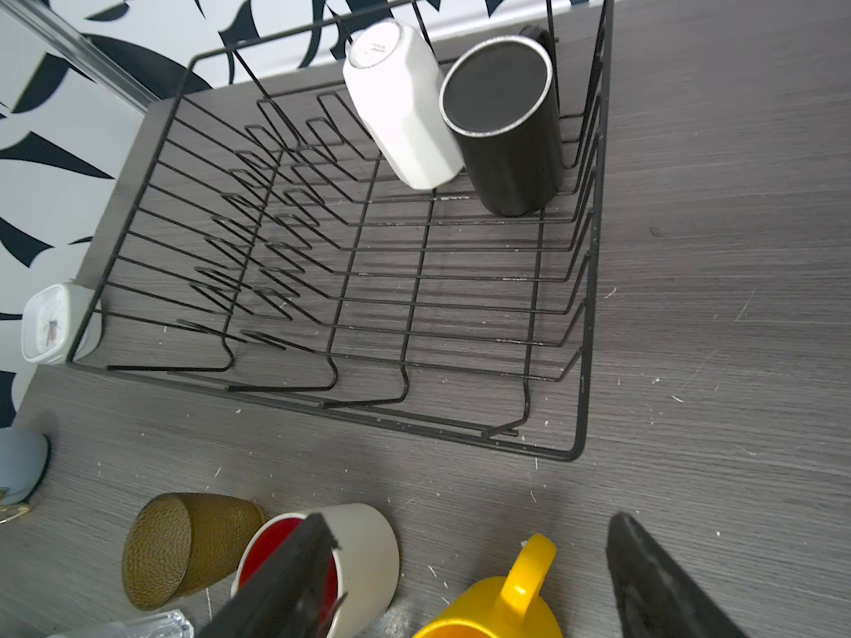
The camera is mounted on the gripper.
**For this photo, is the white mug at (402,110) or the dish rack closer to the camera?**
white mug

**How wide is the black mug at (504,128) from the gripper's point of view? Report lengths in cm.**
8

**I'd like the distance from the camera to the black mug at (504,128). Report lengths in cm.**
25

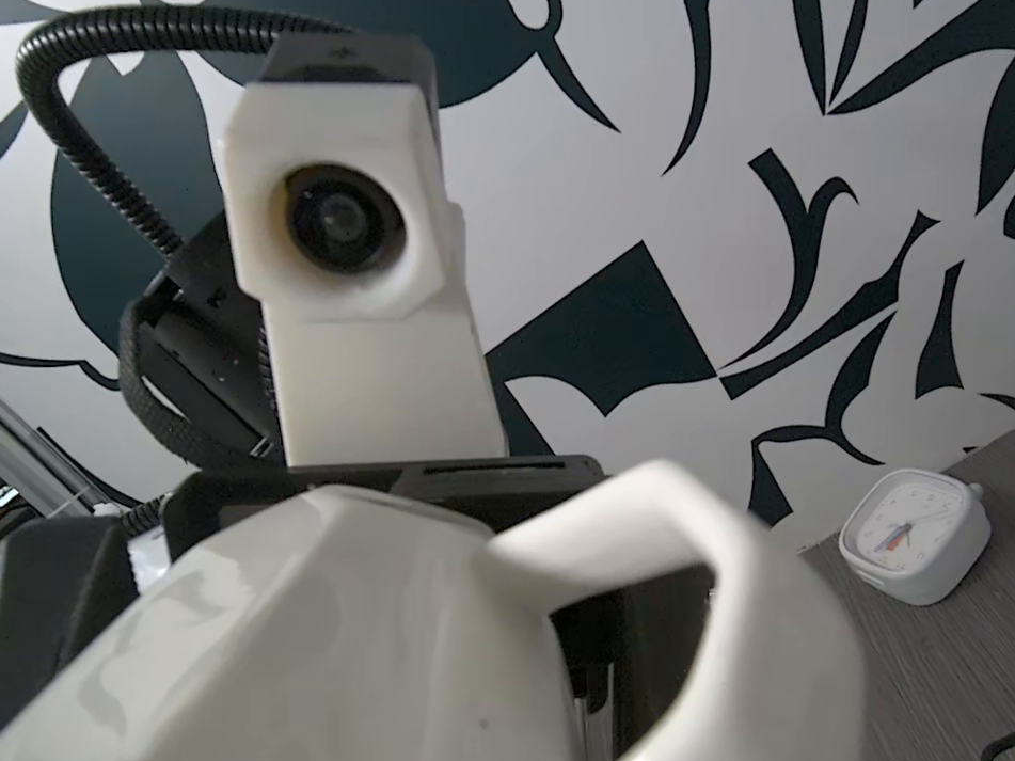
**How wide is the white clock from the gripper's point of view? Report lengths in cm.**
10

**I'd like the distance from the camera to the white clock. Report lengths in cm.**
54

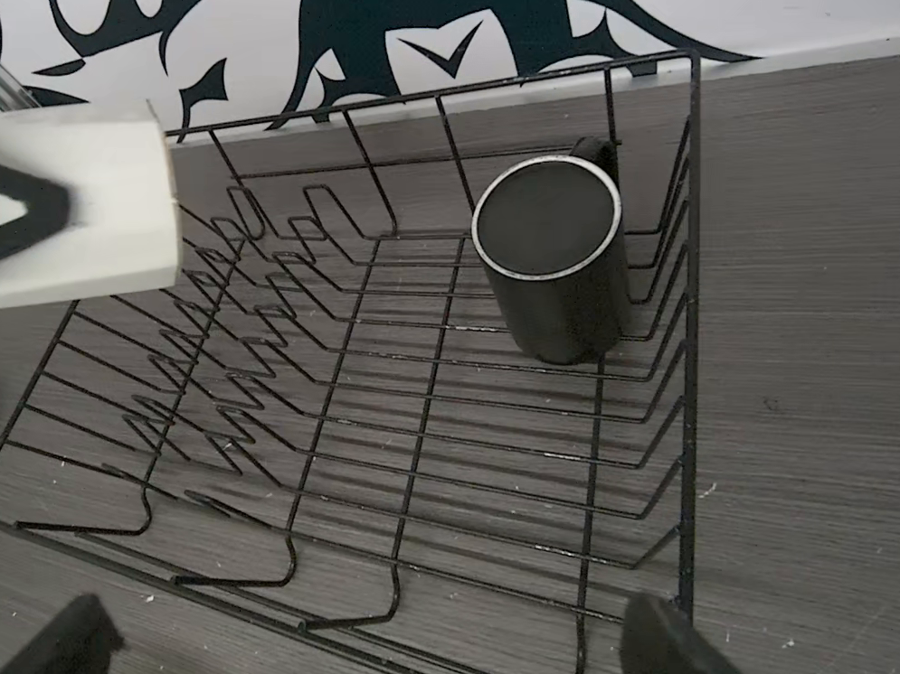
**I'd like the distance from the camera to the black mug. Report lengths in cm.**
32

